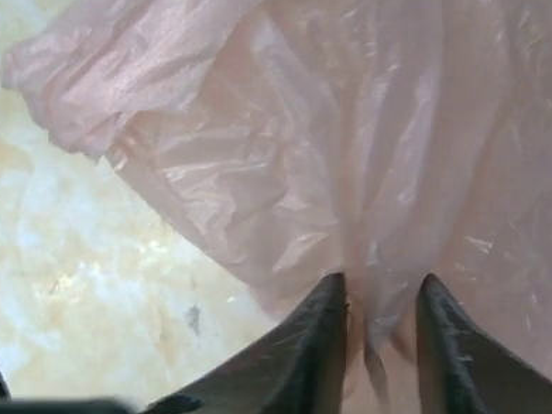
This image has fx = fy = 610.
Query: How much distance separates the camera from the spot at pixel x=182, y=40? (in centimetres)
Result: about 16.6 centimetres
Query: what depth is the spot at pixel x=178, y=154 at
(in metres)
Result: about 0.171 metres
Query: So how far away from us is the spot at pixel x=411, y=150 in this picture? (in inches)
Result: about 6.2 inches
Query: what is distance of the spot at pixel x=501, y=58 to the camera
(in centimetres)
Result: about 17.1 centimetres
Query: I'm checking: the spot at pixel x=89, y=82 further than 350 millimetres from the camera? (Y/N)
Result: N
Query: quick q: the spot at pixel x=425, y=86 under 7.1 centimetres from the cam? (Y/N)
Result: N
